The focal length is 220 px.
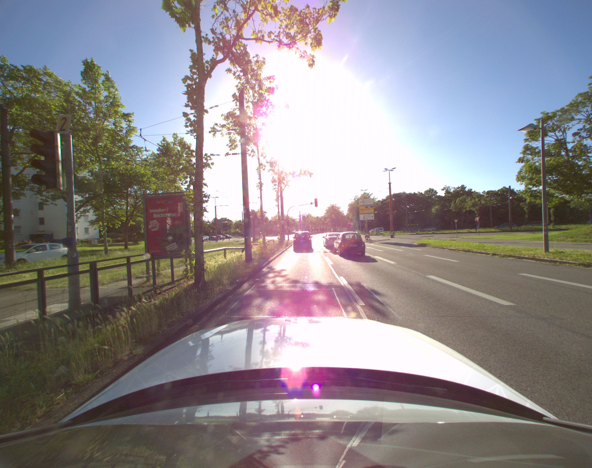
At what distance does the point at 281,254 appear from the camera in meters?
15.5

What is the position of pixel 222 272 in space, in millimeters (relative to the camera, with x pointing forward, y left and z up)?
(6597, 2325, -1179)

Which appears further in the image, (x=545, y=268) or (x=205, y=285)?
(x=545, y=268)

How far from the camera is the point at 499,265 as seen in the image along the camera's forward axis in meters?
8.95

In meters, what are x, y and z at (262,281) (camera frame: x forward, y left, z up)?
(7.01, 1.18, -1.53)

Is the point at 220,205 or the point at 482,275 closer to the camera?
the point at 482,275

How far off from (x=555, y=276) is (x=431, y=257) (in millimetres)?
5234

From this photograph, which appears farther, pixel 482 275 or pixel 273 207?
pixel 273 207

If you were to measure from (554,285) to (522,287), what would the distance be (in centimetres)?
90

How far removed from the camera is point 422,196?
2924 inches

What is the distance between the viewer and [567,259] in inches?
346

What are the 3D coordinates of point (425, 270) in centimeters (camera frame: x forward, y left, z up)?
(840, -476, -140)

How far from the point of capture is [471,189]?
227ft

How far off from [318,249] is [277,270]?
408 inches

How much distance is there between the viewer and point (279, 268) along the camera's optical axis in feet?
31.2

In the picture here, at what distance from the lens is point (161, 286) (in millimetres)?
5388

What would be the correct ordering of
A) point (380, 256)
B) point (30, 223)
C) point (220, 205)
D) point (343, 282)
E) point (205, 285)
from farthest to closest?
point (30, 223) > point (220, 205) > point (380, 256) > point (343, 282) > point (205, 285)

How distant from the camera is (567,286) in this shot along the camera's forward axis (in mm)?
5586

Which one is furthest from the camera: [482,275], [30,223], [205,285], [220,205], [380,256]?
[30,223]

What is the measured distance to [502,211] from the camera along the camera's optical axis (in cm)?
6173

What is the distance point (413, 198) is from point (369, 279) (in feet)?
250

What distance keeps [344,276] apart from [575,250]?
1147 cm

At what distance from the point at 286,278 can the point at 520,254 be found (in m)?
11.7
